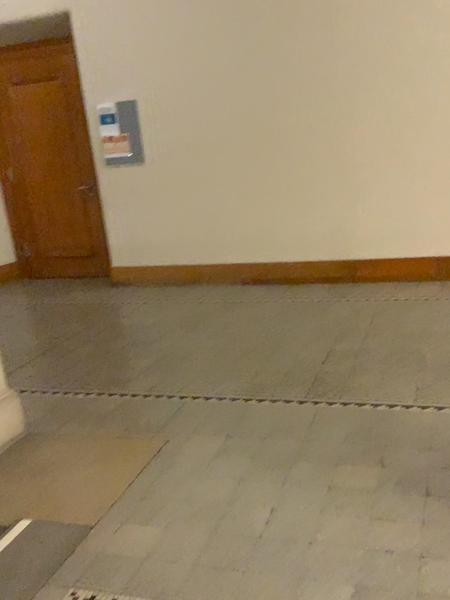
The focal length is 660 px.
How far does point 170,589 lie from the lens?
226 cm

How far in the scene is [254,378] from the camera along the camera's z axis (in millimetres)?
4088

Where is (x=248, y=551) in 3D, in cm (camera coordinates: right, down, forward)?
(9, 95, 242)

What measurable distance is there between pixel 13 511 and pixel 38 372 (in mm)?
1802

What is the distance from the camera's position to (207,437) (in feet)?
11.2

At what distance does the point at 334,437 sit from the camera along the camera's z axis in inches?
128

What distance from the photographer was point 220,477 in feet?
9.80

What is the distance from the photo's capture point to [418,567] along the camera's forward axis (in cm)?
225

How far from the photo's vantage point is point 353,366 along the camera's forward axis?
4107mm

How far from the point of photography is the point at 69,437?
11.8 ft

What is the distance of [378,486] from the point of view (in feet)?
9.07

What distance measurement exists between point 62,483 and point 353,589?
151cm

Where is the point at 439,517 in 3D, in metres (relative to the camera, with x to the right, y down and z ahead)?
(0.84, 0.85, 2.51)

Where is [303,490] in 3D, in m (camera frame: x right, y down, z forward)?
(0.34, 0.83, 2.81)
